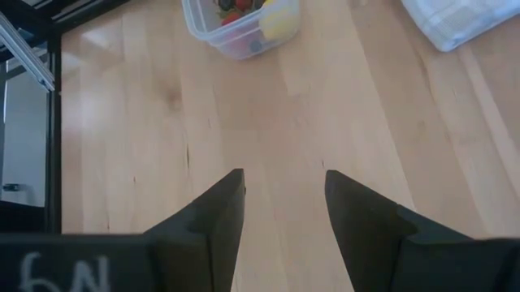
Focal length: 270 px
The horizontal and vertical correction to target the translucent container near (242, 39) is 3.1 centimeters left and 6.2 centimeters up.
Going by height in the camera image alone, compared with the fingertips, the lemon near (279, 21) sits higher.
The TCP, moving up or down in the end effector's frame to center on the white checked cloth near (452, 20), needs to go 7.8 centimeters up.
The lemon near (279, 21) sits 21.9 centimeters from the gripper's fingertips.
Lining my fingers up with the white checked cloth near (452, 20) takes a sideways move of 16.6 centimeters right.
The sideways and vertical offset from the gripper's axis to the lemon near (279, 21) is 0.8 centimeters right and 8.0 centimeters up.
